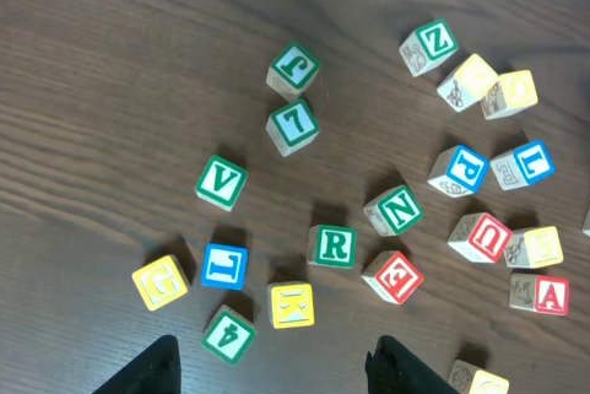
Let's figure out how wide the yellow block seen at (162, 284) is. Use m. Digits only.
0.032

What depth would a depth sensor at the camera report for the yellow block seen at (162, 284) (m)? Digits only.
0.281

